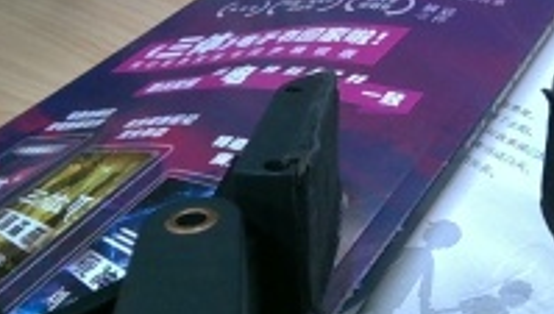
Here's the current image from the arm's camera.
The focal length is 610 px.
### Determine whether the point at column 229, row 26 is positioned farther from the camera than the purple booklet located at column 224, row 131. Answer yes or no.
Yes

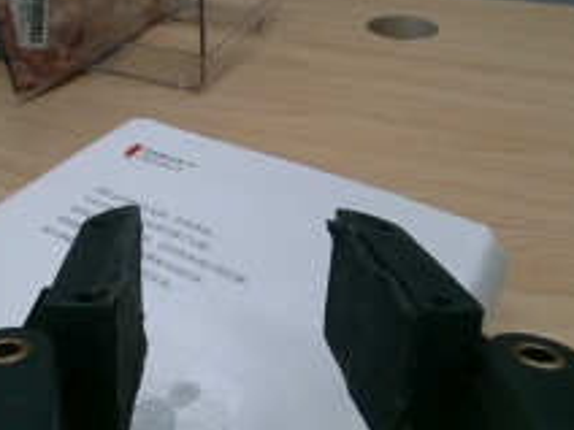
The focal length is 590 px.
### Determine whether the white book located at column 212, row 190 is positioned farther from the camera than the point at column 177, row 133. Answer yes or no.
No

